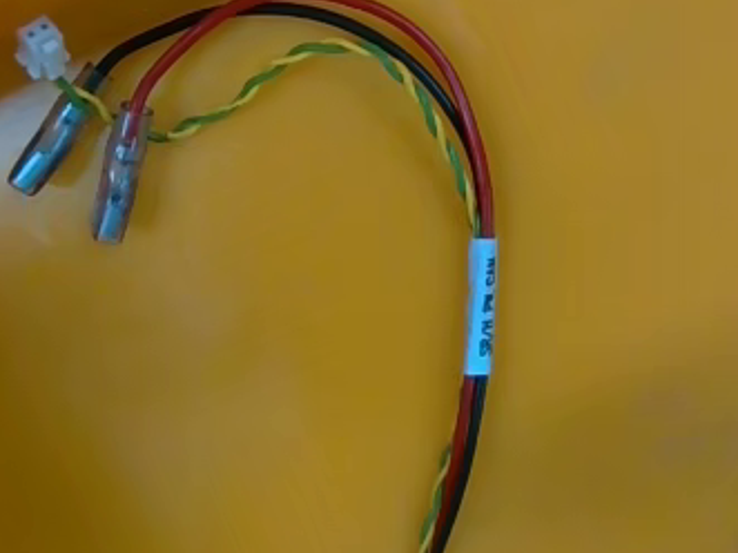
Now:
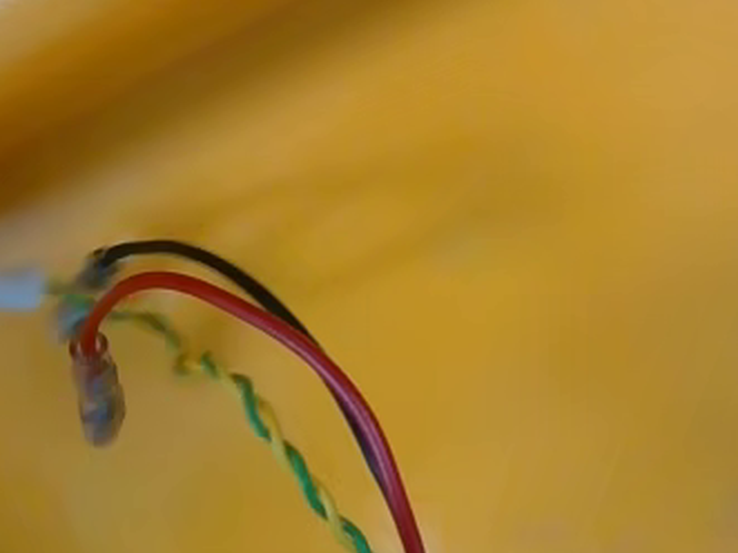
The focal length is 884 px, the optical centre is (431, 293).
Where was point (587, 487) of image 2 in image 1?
[709, 356]
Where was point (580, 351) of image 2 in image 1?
[713, 203]
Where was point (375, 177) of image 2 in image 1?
[521, 6]
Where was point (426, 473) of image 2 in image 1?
[546, 336]
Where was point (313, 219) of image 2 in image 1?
[454, 50]
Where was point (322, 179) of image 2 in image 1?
[467, 6]
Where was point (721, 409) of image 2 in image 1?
out of view
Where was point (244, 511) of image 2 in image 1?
[353, 375]
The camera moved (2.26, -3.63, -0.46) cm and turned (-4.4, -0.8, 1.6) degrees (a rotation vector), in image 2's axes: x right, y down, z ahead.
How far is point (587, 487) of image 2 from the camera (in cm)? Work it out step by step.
Same point in image 1: (709, 356)
Lens distortion: small
With the camera's turn undone = (709, 356) rotated by (4.4, 0.8, -1.6) degrees = (723, 280)
Shift in y = 280 - 487 = -207 px
Pixels from centre = 280 - 293 = -13 px
Depth = (focal length * move down - pixels from centre * move ahead) / shift = (884 * (-3.63) - (-13) * (-0.46)) / (-207) = (-3208.92 - 5.98) / (-207) = -3214.9 / (-207) = 15.5 cm
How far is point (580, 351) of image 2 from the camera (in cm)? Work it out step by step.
Same point in image 1: (713, 203)
Lens distortion: small
With the camera's turn undone = (713, 203) rotated by (4.4, 0.8, -1.6) degrees = (726, 125)
Shift in y = 125 - 351 = -226 px
Pixels from centre = 125 - 293 = -168 px
Depth = (focal length * move down - pixels from centre * move ahead) / shift = (884 * (-3.63) - (-168) * (-0.46)) / (-226) = (-3208.92 - 77.28) / (-226) = -3286.2 / (-226) = 14.5 cm
